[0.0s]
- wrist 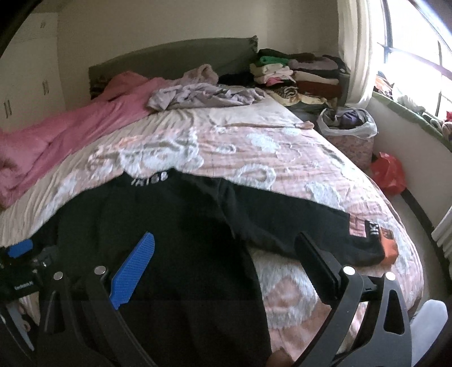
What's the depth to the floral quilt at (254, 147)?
0.51 meters

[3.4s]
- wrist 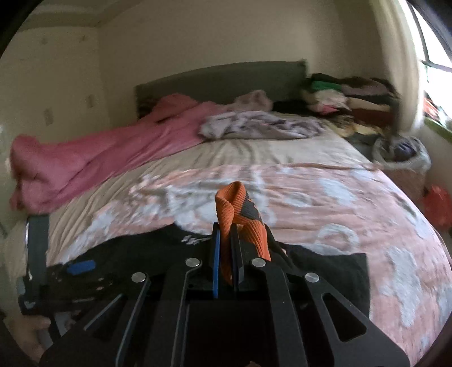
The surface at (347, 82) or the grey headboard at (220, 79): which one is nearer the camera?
the surface at (347, 82)

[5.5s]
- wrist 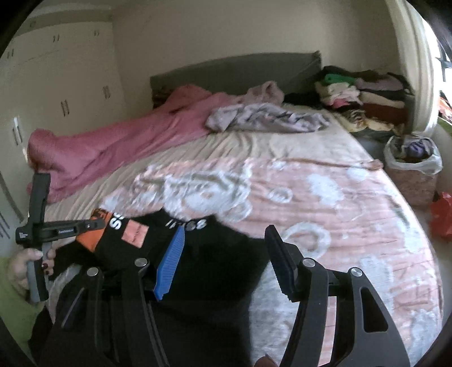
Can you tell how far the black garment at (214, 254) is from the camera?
0.29 meters

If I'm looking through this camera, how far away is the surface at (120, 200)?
0.52 meters

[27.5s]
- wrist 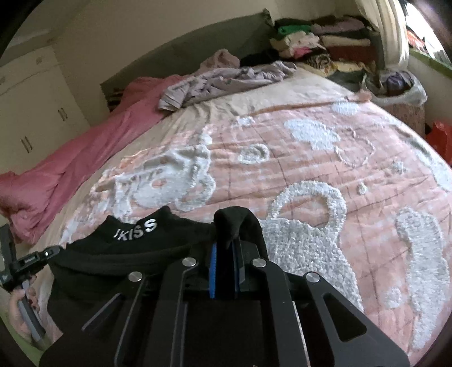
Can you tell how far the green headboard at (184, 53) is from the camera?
1.35 meters

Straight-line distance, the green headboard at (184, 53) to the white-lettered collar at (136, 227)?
1.80 meters

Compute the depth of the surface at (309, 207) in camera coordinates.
0.18 meters

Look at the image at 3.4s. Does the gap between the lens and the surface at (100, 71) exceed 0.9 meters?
yes

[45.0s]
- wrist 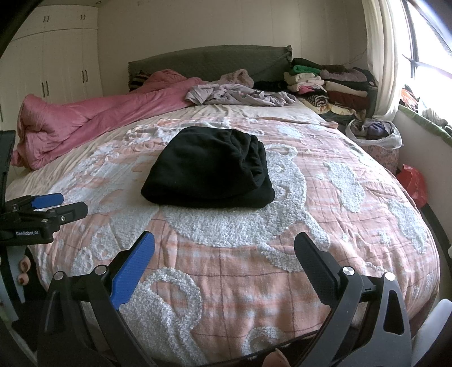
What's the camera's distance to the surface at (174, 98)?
0.98 meters

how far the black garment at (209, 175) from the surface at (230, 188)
0.04 meters

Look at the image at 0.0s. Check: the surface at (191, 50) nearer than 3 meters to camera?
yes

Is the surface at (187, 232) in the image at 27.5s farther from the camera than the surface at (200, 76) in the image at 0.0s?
no

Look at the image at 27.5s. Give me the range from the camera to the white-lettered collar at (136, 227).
0.23 meters

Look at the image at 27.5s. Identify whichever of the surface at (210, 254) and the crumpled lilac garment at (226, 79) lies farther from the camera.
the crumpled lilac garment at (226, 79)

